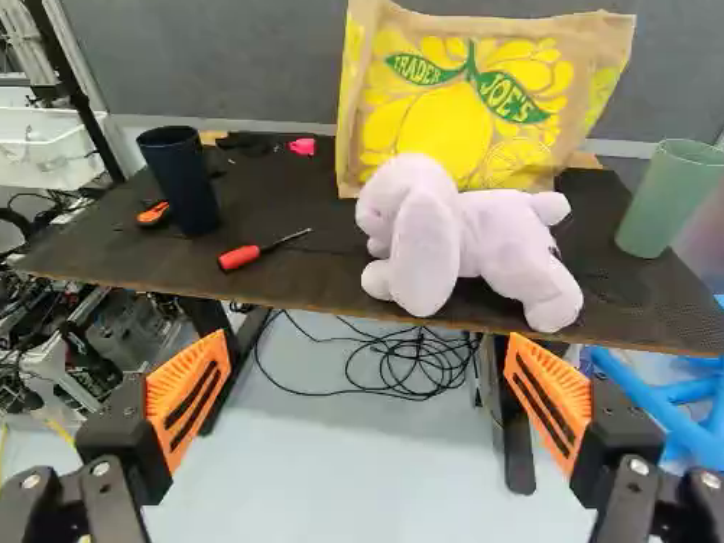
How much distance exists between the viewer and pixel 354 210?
2.175 feet

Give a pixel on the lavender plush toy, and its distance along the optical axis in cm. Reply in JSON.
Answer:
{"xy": [507, 236], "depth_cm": 40.6}

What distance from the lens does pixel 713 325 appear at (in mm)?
448

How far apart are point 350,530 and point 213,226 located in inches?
27.96

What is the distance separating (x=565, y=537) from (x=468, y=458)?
0.255 m

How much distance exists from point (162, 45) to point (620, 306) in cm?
112.9

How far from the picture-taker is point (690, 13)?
0.650 metres

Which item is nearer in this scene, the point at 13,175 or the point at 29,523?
the point at 29,523

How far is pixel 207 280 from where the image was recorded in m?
0.529

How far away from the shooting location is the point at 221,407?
96.1 cm

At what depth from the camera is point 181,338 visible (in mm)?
1112

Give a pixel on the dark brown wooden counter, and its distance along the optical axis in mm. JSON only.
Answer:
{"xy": [109, 241], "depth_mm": 608}

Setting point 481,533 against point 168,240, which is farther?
point 481,533

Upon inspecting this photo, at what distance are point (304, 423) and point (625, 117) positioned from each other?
1.109 m

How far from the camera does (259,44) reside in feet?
2.720

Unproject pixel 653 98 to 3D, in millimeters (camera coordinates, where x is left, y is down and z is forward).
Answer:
(-665, -394, 765)

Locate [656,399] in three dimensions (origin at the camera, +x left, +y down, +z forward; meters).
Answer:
(-0.795, 0.346, 0.910)

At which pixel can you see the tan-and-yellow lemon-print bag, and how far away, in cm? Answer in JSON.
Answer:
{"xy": [454, 104], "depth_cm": 61.4}

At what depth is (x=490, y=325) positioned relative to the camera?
0.465 meters

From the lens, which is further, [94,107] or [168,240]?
[94,107]
